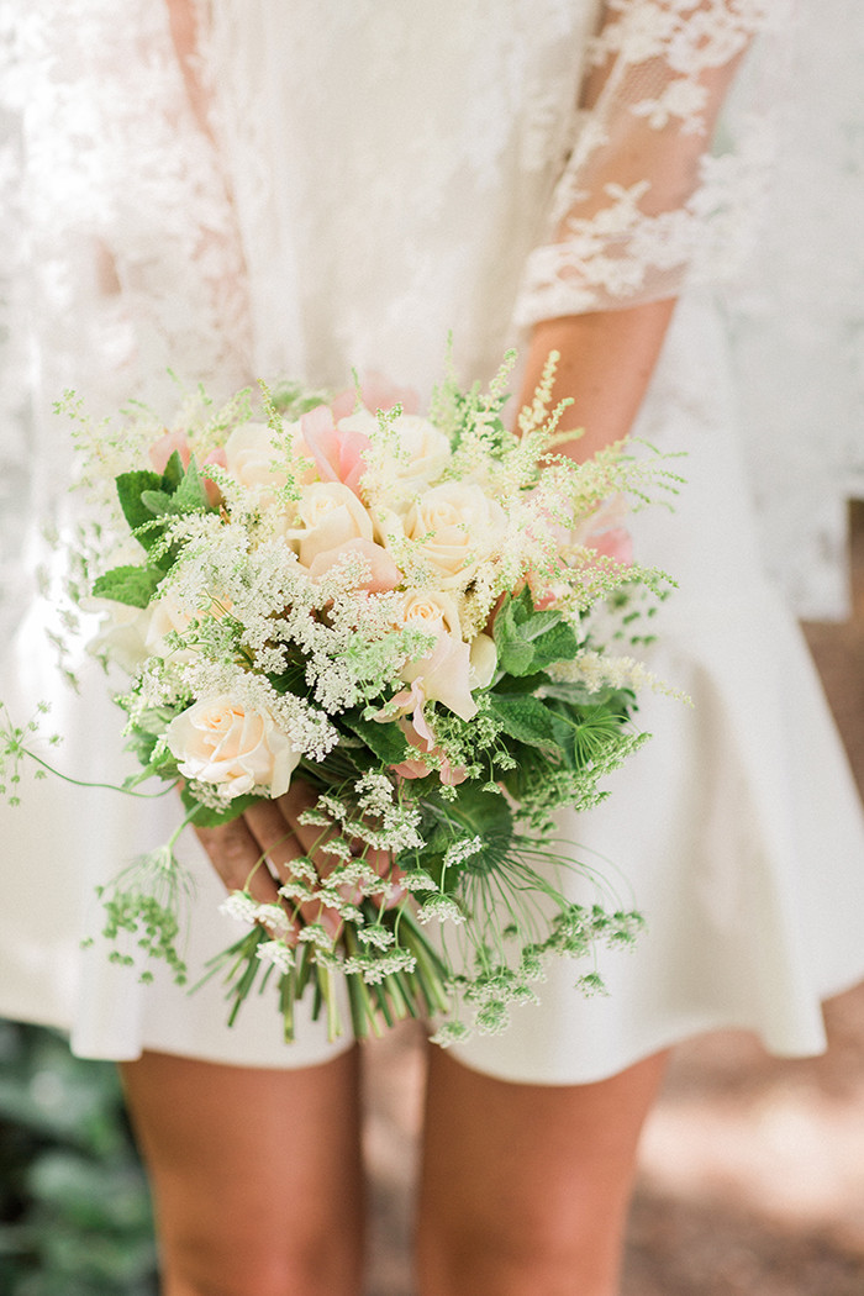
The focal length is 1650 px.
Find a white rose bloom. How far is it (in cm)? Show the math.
Pixel: (232, 747)
Edges: (170, 723), (291, 770)
Span in pixels = sqrt((291 - 170)^2 + (770 - 723)^2) = 130 px
Physical span: about 6.0 cm
Depth = focal length * physical span / span in pixels = 1650 * 6.0 / 130 = 76.2 cm
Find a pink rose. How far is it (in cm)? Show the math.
Pixel: (443, 653)
Edges: (423, 590), (462, 718)
Span in pixels = sqrt((462 - 423)^2 + (718 - 590)^2) = 134 px
Physical span: about 6.0 cm
Depth = focal length * physical span / span in pixels = 1650 * 6.0 / 134 = 73.9 cm
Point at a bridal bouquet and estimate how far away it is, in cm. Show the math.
Pixel: (373, 683)
Edges: (295, 388), (462, 1036)
Span in pixels = sqrt((462 - 295)^2 + (1036 - 388)^2) = 669 px
Physical span: about 31.7 cm
Depth = focal length * physical span / span in pixels = 1650 * 31.7 / 669 = 78.2 cm
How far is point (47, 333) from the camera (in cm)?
96.1
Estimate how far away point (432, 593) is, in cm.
75.1
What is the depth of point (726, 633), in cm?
101.4
